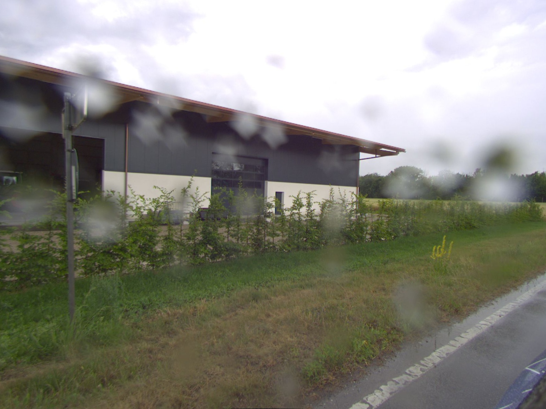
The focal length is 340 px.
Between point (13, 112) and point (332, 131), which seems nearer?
point (13, 112)

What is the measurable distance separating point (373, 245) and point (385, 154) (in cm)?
2887

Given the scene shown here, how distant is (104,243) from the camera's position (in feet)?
21.0

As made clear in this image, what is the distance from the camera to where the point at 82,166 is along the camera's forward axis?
131 ft

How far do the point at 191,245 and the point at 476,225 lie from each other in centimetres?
1812

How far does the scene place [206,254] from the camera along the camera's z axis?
8.07 meters

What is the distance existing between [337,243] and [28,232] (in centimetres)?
876

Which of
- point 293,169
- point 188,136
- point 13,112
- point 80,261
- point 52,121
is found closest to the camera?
point 80,261

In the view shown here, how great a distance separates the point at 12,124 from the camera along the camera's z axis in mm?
18164

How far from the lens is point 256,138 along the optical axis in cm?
2965

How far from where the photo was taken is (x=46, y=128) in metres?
19.2

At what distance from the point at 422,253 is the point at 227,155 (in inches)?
780

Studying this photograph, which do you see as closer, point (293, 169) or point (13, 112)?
point (13, 112)

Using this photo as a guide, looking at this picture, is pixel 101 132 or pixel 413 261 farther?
pixel 101 132

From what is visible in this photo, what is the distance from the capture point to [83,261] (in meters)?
6.23

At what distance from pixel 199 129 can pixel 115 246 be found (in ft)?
67.7

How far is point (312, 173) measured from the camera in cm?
3475

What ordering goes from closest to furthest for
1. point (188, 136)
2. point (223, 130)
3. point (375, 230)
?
point (375, 230)
point (188, 136)
point (223, 130)

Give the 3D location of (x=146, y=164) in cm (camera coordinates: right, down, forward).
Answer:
(-879, -269, 2325)

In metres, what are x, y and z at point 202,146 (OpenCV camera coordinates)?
(-5.47, -4.36, 26.19)

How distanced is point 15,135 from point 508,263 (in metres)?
43.9

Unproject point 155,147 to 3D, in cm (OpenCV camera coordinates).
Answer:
(-827, -391, 2362)

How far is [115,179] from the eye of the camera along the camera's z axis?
21.9 metres
